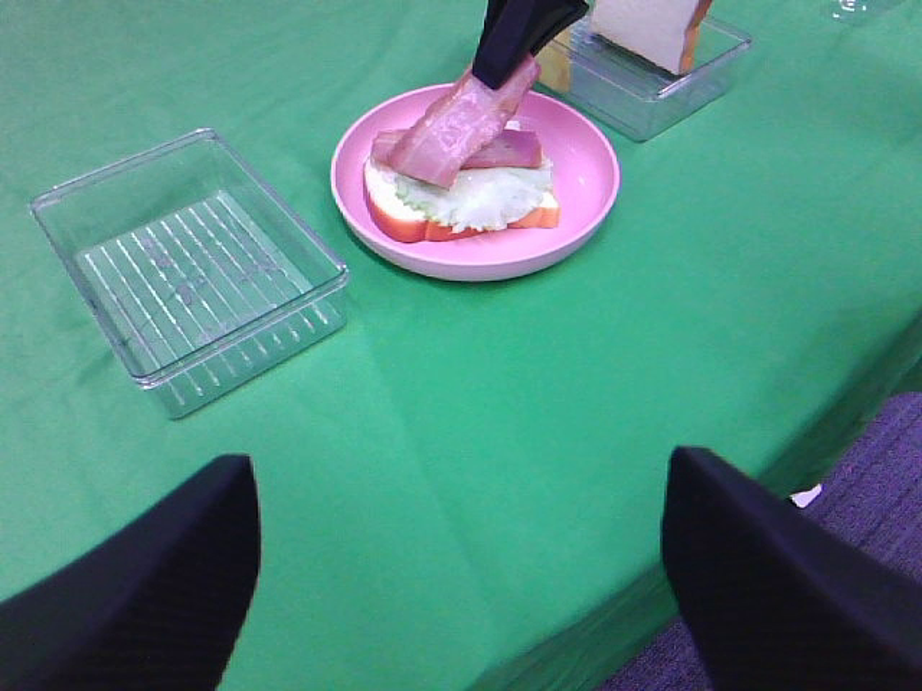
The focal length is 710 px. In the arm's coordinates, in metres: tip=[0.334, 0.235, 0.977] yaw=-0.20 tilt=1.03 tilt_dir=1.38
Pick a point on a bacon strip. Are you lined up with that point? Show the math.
Bacon strip: at (471, 114)
Going straight down, the gripper lands: below the picture
Gap right in the picture ≈ 0.012 m
Gap up in the picture ≈ 0.353 m
Picture right, in the arm's axes = (cos(yaw), sin(yaw)) = (cos(-0.20), sin(-0.20)) = (0.980, -0.199)
Picture up, in the arm's axes = (-sin(yaw), cos(yaw)) = (0.199, 0.980)
Move = gap right * picture right + gap up * picture up = 0.012 * (0.980, -0.199) + 0.353 * (0.199, 0.980) = (0.082, 0.344) m
Target = tip + move = (0.334, 0.235) + (0.082, 0.344) = (0.416, 0.579) m
Length of the move = sqrt(0.082^2 + 0.344^2) = 0.354 m
Lined up (within 0.02 m)? 0.354 >= 0.02, so no
